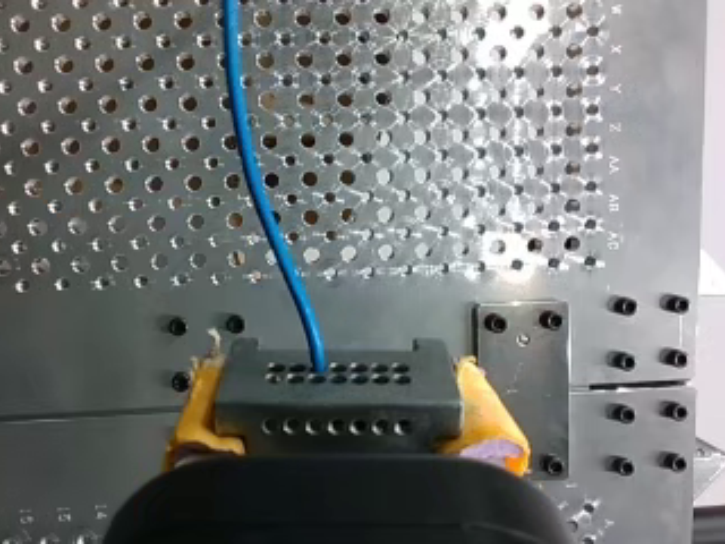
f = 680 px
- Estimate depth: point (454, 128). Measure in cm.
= 36.4
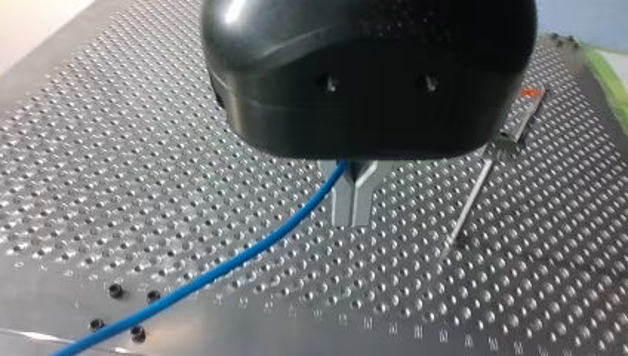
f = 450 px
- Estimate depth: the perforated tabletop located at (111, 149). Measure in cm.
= 47.0
